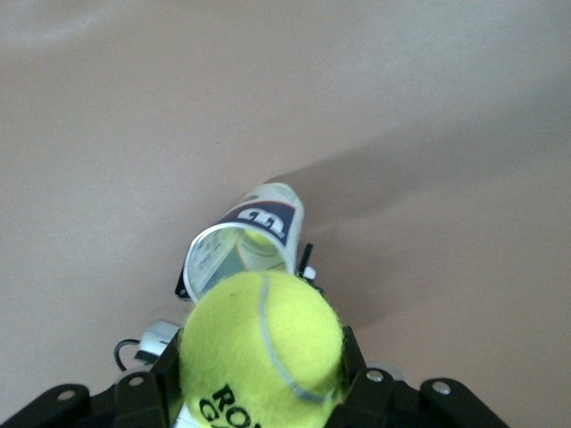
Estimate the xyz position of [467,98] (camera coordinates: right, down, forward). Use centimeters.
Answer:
(20.1, -13.1, 38.3)

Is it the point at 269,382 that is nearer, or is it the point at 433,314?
the point at 269,382

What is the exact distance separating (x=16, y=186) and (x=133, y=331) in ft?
0.839

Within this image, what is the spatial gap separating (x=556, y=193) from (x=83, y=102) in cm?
57.9

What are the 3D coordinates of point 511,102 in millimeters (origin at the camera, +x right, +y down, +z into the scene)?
(249, -125, 380)

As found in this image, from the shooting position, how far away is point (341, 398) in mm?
125

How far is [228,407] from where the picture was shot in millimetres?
109

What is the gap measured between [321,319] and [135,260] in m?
0.415

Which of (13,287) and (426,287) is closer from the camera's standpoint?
(426,287)

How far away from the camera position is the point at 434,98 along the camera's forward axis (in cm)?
38.6

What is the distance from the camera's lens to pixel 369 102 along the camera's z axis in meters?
0.394

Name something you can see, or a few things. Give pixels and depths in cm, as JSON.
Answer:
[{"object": "can", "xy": [259, 222], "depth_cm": 26.1}, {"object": "ball", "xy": [260, 342], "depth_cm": 11.3}]

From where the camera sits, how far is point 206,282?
0.270m

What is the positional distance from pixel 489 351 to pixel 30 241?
65.0 centimetres

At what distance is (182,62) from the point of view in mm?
403

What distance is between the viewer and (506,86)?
0.376 meters

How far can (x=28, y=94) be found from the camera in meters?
0.428

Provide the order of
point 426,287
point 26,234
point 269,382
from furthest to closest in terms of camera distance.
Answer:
1. point 26,234
2. point 426,287
3. point 269,382
